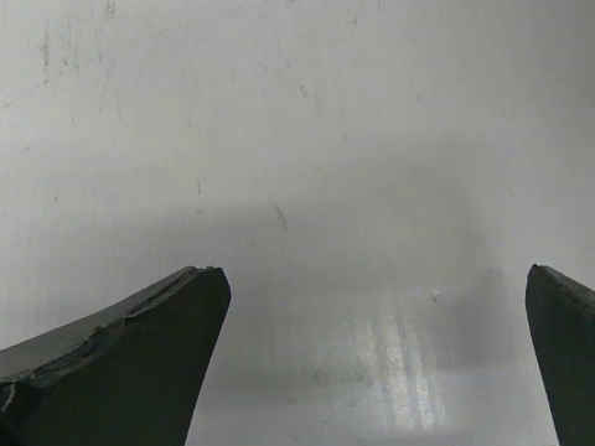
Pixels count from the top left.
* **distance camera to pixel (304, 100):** 19.3 cm
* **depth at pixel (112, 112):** 19.7 cm
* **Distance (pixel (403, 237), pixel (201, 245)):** 6.5 cm
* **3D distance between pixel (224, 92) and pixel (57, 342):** 12.1 cm
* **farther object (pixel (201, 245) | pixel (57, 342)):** pixel (201, 245)
